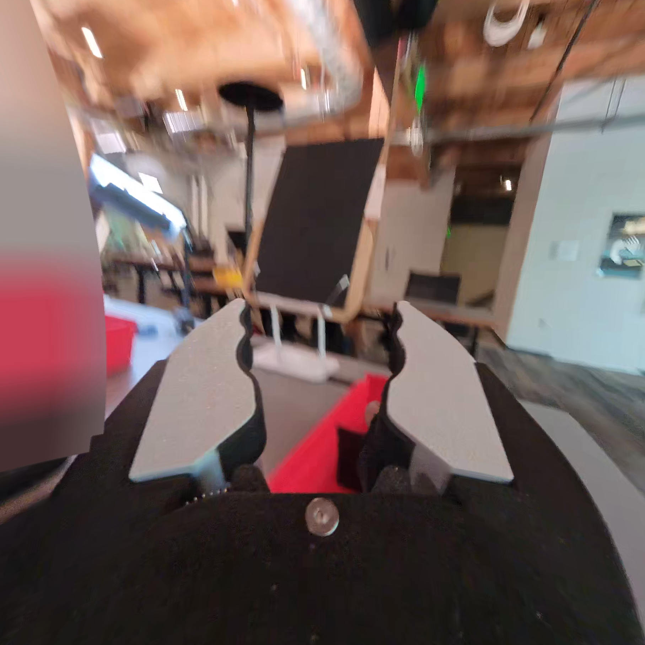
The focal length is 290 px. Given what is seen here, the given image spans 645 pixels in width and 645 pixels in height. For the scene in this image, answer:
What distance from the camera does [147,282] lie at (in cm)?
421.7

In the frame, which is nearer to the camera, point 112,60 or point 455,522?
point 455,522

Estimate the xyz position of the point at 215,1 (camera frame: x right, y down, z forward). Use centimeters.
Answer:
(-110.2, -328.3, 288.7)

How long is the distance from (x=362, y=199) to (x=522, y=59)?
13.874 feet

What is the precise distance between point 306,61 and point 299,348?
13.247ft

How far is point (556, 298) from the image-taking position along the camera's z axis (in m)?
3.945

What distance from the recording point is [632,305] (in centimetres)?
363.6

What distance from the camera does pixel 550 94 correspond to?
12.510ft

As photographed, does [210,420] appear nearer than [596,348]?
Yes

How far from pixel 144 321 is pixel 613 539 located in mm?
1195

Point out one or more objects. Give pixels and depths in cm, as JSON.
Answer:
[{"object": "black divider", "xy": [349, 454], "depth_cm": 34.1}, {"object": "white stand", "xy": [321, 339], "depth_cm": 73.9}]

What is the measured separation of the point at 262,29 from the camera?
3048 mm

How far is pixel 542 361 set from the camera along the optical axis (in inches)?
151.59

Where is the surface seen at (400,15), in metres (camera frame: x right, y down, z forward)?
(0.613, -2.441, 2.260)

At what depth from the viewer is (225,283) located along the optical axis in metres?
2.608

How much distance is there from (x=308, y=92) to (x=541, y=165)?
333.9 cm

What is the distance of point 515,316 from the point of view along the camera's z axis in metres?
4.169

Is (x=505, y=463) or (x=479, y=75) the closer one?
(x=505, y=463)
